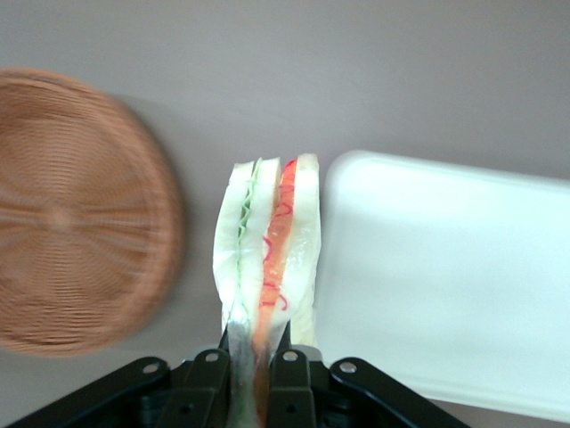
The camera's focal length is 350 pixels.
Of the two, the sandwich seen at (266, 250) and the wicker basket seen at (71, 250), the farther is the wicker basket.
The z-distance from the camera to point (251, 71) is thirty-six centimetres.
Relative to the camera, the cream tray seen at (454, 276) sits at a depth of thirty-eight centimetres.
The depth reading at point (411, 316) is thirty-nine centimetres.
